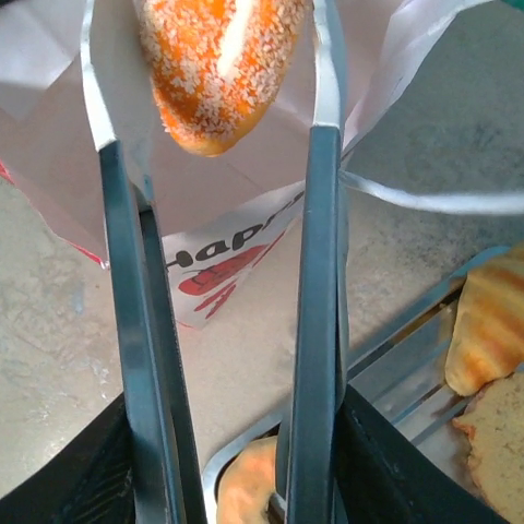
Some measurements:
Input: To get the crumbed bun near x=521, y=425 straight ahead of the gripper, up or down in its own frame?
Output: down
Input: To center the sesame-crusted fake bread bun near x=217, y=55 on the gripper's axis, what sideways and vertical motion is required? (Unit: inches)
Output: left 0.3 in and up 2.7 in
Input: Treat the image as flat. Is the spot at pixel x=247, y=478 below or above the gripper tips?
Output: below
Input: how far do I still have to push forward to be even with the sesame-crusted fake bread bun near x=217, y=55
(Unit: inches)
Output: 2.8 in
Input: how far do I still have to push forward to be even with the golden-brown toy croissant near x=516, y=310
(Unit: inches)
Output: 7.8 in
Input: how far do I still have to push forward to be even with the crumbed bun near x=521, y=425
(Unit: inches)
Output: 6.3 in
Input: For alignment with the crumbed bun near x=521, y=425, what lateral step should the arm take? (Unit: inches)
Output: right 8.5 in
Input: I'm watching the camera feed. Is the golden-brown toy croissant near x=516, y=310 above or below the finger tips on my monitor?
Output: above
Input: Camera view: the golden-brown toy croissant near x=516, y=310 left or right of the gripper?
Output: right
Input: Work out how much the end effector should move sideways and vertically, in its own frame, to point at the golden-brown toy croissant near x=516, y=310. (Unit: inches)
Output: right 8.3 in and down 4.3 in
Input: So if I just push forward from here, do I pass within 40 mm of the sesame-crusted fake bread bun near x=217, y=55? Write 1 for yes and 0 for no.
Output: 0
